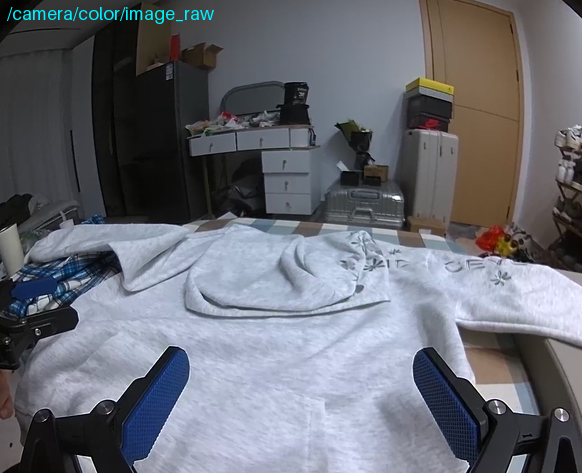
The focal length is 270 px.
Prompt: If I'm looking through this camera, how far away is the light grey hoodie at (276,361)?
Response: The camera is 243 mm from the light grey hoodie at (276,361).

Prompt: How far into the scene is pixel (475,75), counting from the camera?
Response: 1468 mm.

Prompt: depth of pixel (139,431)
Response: Close to 55 mm.

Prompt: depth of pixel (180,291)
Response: I'd estimate 395 mm.

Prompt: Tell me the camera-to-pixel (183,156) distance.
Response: I'd say 1945 mm.

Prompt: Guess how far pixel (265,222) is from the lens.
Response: It's about 718 mm away.

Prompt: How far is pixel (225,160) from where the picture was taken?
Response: 2312 mm.

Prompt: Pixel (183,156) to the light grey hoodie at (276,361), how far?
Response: Estimated: 2044 mm.

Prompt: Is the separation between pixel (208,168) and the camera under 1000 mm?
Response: No

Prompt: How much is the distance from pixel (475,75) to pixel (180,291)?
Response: Roughly 2405 mm.

